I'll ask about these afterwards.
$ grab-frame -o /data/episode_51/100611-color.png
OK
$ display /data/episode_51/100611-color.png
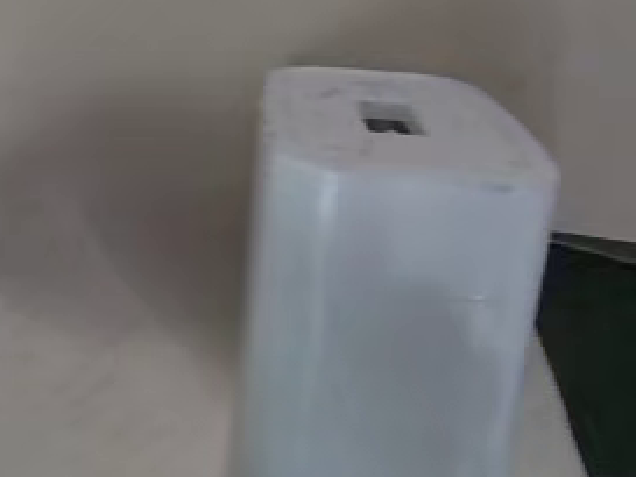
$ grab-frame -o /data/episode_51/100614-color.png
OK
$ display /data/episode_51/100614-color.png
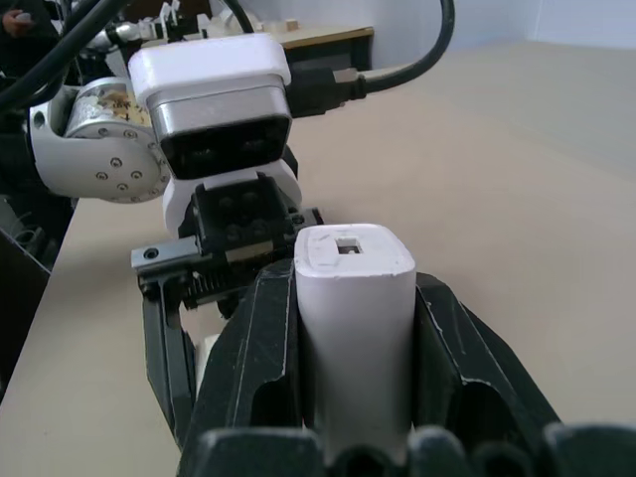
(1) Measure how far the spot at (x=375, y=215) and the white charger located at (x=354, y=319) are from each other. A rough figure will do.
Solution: It's about 214 mm.
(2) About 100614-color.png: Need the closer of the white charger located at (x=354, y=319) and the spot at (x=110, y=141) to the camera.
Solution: Should be the white charger located at (x=354, y=319).
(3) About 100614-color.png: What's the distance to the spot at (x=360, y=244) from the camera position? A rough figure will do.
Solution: 78 mm, roughly.
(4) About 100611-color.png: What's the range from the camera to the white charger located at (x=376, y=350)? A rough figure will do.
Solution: Approximately 81 mm.
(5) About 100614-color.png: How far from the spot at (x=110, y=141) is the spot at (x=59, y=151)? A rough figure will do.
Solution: Approximately 27 mm.
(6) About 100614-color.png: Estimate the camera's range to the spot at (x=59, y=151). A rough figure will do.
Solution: It's 205 mm away.
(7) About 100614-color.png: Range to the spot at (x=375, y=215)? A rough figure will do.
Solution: It's roughly 276 mm from the lens.
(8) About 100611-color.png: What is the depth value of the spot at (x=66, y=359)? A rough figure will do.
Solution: Around 111 mm.
